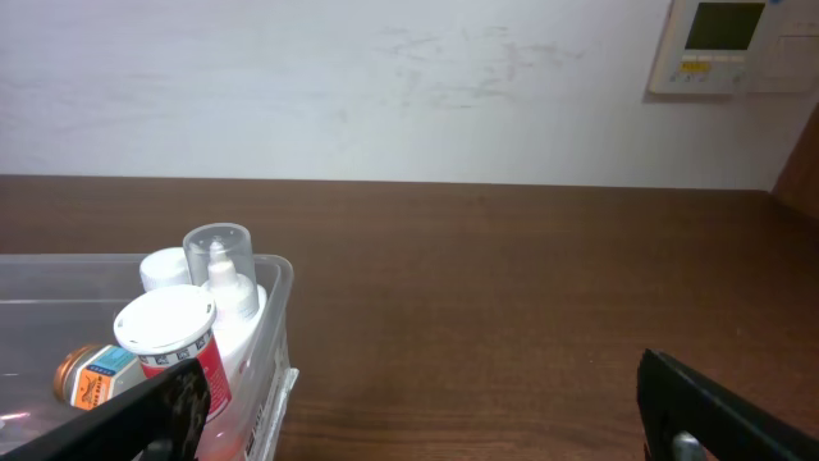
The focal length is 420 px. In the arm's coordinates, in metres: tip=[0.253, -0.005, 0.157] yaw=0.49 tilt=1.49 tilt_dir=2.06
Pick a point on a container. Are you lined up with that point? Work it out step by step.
Container: pixel (67, 292)
Where the gripper would land, going straight down: below the image
Gap right in the image ≈ -0.218 m
Gap up in the image ≈ 0.146 m
Image right, in the arm's axes = (cos(yaw), sin(yaw)) = (cos(0.49), sin(0.49)) = (0.882, 0.471)
Image up, in the arm's axes = (-sin(yaw), cos(yaw)) = (-0.471, 0.882)
Move = gap right × image right + gap up × image up = -0.218 × (0.882, 0.471) + 0.146 × (-0.471, 0.882) = (-0.261, 0.026) m
Target = tip + move = (0.253, -0.005) + (-0.261, 0.026) = (-0.008, 0.021) m
Length of the move = √((-0.261)² + 0.026²) = 0.262 m
Lined up (within 0.02 m)? 0.262 ≥ 0.02, so no
